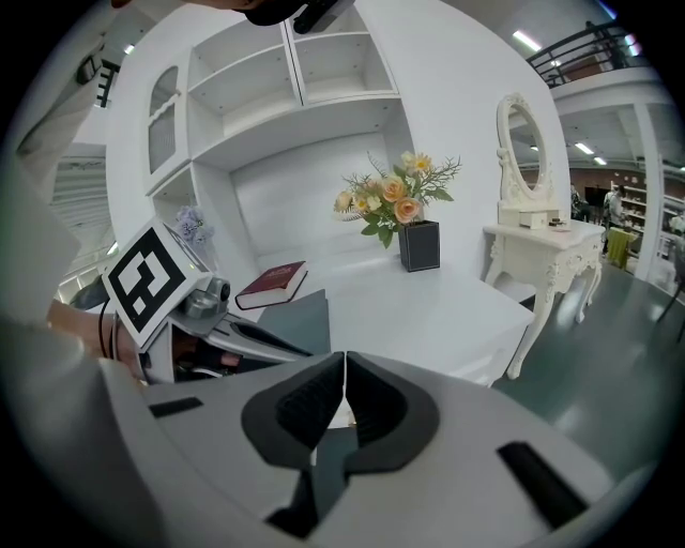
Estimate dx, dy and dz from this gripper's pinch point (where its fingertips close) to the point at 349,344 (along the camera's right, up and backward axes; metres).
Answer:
(0.012, -0.052, -0.126)

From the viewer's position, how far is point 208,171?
1.423 feet

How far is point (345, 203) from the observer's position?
0.311 m

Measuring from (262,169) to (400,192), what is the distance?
2.209 ft

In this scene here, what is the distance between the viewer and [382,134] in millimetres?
553

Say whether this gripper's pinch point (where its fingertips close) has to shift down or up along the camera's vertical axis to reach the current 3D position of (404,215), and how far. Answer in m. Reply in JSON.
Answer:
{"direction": "up", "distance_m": 0.148}

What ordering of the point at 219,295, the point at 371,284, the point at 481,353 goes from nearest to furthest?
the point at 219,295 < the point at 481,353 < the point at 371,284

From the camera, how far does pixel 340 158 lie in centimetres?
60.0

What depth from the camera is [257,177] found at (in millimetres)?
603

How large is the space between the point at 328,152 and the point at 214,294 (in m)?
0.709

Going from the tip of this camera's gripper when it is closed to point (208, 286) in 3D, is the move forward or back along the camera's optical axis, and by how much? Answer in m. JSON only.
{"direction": "forward", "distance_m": 0.019}

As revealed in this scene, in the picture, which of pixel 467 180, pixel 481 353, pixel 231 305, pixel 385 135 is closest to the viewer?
pixel 481 353

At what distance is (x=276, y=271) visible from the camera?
52.7cm

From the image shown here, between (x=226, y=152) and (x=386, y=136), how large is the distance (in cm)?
61.1

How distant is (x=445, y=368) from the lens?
16.6cm

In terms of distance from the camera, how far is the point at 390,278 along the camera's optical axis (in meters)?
0.406

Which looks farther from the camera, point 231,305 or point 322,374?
point 231,305

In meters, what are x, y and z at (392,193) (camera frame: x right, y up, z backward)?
(0.072, 0.126, -0.230)

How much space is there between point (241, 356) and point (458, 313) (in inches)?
11.71

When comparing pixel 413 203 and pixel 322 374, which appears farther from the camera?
pixel 413 203

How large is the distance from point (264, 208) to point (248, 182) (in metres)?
0.145

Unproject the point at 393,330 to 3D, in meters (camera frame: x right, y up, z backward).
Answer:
(0.074, -0.087, -0.240)

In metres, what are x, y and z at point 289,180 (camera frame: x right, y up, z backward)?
(-0.243, 0.408, -0.620)

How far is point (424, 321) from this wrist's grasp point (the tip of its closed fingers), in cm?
19.0

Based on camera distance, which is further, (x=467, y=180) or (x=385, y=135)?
(x=467, y=180)

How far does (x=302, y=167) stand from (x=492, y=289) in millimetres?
767

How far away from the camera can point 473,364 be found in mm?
176
